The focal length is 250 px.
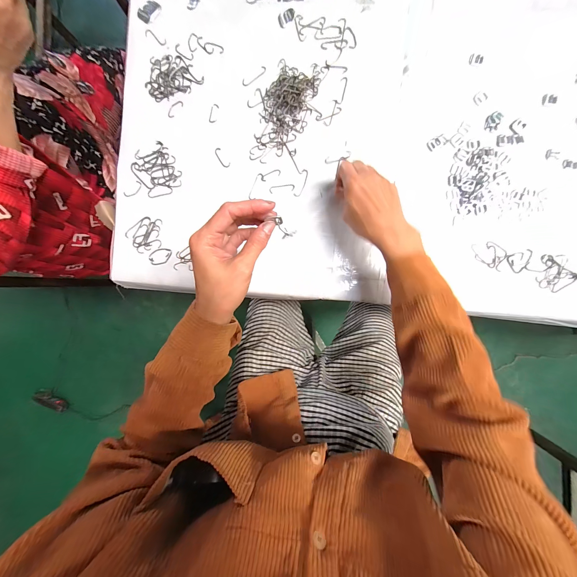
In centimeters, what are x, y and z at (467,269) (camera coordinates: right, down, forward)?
(27.6, -2.9, 38.3)

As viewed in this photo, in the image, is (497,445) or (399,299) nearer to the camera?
(497,445)

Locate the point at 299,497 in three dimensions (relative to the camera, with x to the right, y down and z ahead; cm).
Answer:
(1.0, 19.0, 22.6)

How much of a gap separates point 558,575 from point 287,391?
320 mm

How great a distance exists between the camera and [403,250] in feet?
0.93

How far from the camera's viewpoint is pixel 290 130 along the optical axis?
393 mm

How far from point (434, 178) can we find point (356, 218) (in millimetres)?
180

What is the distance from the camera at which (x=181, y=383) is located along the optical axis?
0.26 metres

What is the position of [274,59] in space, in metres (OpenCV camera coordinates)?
(-0.021, -0.364, 0.395)

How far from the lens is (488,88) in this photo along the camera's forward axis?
373mm

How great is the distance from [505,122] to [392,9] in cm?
24.5

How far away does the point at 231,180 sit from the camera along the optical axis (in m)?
0.40

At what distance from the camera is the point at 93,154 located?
476mm

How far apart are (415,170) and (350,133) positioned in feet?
0.38

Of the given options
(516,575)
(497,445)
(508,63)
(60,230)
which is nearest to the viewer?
(516,575)

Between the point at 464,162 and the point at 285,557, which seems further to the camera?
the point at 464,162

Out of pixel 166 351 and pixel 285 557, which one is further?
pixel 166 351

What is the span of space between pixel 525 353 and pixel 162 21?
6.179ft

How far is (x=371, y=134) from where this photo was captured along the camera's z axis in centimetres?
38.4

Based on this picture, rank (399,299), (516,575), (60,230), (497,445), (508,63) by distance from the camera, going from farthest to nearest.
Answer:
(60,230) → (508,63) → (399,299) → (497,445) → (516,575)

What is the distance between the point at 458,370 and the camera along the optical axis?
0.802ft

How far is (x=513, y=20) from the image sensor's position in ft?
1.21

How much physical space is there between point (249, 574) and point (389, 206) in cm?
35.4
